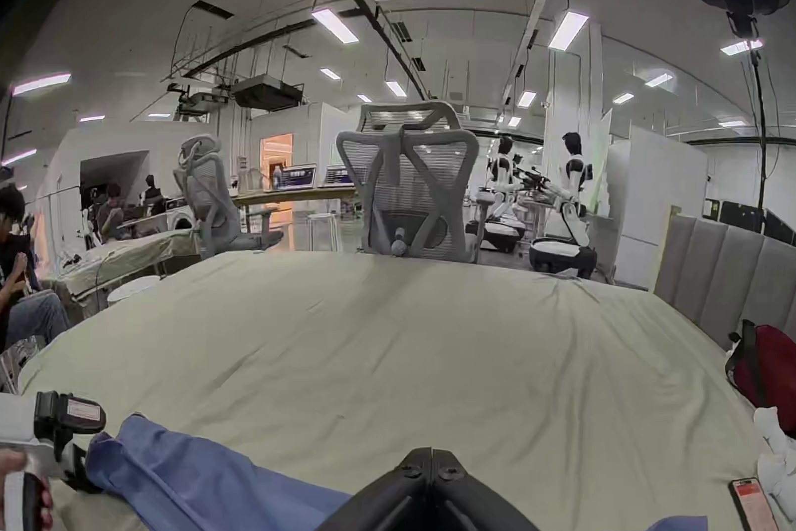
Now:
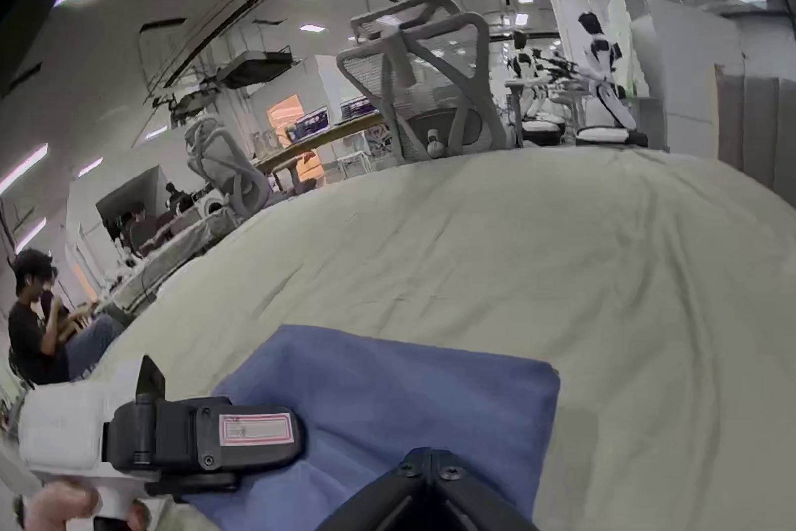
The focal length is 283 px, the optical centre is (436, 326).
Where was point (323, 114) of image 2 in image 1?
[309, 170]
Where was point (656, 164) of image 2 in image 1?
[589, 302]
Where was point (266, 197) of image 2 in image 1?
[234, 236]
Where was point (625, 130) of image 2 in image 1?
[577, 247]
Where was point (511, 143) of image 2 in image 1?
[468, 255]
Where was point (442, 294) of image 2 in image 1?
[376, 421]
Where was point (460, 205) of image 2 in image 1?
[407, 326]
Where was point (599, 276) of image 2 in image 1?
[502, 425]
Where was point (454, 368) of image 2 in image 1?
hidden
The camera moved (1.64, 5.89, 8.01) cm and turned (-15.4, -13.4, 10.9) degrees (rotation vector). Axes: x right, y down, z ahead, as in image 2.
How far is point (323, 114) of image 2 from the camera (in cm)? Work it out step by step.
Match in image 1: (309, 170)
Lens distortion: too large to triangulate
Depth ≈ 162.4 cm
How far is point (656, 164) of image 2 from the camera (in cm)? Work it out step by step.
Match in image 1: (589, 302)
Lens distortion: too large to triangulate
Depth ≈ 50.6 cm
